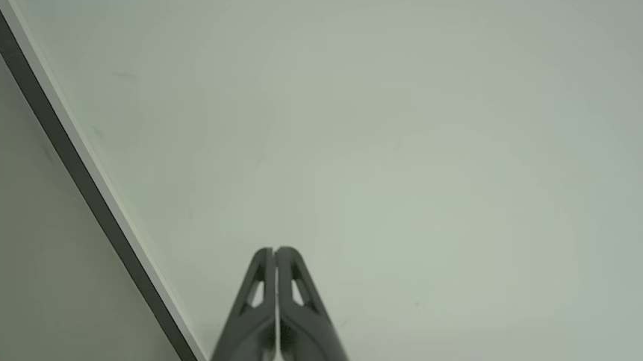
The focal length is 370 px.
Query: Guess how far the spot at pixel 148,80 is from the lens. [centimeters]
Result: Maybe 61.4 cm.
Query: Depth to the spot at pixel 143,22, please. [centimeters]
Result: That's 58.2 cm.
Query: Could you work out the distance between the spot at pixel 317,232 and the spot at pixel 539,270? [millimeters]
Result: Looks like 460 mm.
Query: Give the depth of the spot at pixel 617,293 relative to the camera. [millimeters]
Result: Around 800 mm.
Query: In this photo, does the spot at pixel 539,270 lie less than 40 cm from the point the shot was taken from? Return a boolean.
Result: False
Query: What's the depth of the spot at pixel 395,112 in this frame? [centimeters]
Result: It's roughly 65.6 cm from the lens.
